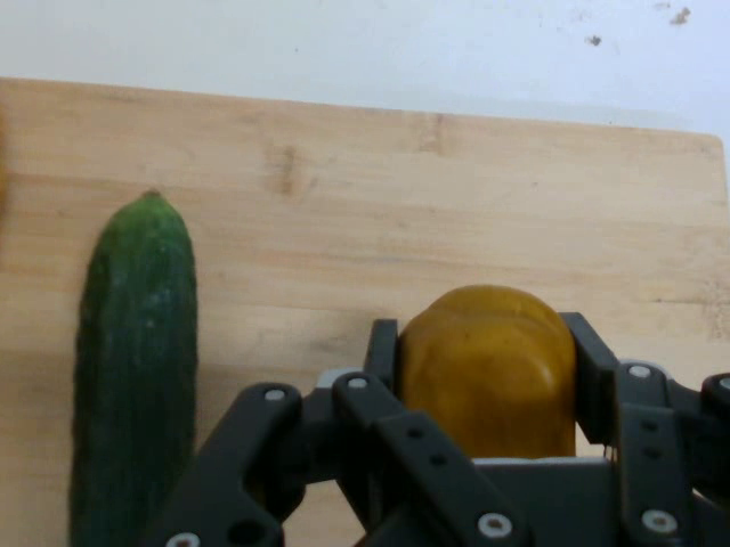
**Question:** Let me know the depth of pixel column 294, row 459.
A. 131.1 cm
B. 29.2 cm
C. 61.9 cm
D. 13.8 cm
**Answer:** D

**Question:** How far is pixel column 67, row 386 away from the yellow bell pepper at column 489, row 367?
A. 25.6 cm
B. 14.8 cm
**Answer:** B

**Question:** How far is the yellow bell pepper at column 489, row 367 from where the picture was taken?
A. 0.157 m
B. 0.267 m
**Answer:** A

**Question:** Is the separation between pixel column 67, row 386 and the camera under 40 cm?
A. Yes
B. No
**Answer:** A

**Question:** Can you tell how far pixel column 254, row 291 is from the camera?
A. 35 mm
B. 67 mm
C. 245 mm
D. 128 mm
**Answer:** C

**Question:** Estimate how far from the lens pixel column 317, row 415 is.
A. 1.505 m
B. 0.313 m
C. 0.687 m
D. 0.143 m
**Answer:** D

